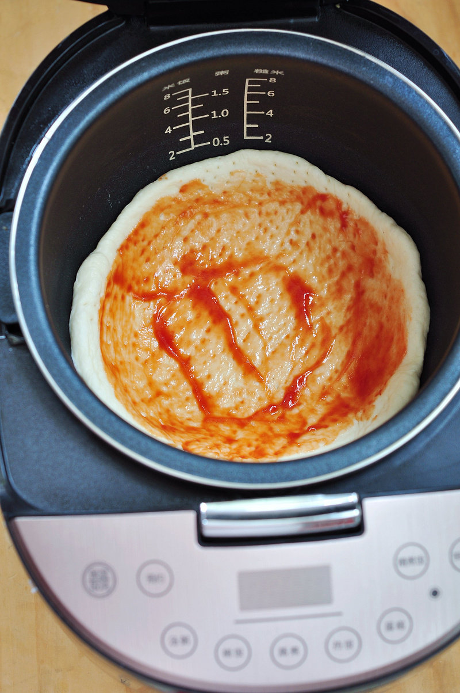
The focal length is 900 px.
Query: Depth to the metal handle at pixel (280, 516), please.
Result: 0.433 meters
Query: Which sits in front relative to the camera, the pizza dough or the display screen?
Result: the display screen
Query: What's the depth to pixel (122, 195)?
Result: 0.594 meters
